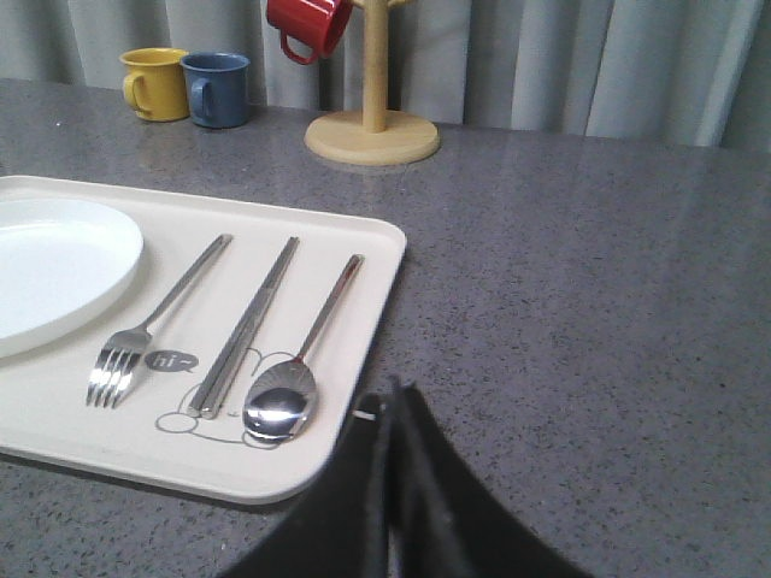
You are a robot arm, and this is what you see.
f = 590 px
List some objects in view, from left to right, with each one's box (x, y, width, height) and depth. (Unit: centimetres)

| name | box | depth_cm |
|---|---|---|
| white plate | [0, 199, 143, 159] | 42.9 |
| white tray | [0, 176, 406, 327] | 30.2 |
| metal fork | [86, 235, 147, 173] | 33.0 |
| yellow mug | [120, 48, 69, 74] | 66.6 |
| blue mug | [181, 52, 70, 77] | 64.5 |
| metal spoon | [242, 254, 122, 190] | 31.6 |
| wooden mug holder | [305, 0, 135, 166] | 64.3 |

